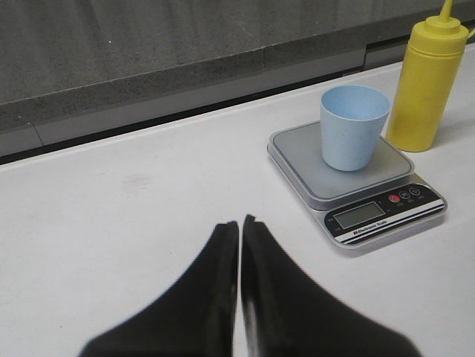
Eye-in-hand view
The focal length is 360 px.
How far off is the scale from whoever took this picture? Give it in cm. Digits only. 43.5
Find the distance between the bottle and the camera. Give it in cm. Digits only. 44.1
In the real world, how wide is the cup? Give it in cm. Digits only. 6.6
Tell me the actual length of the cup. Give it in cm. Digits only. 10.1
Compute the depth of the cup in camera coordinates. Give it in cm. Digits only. 38.7
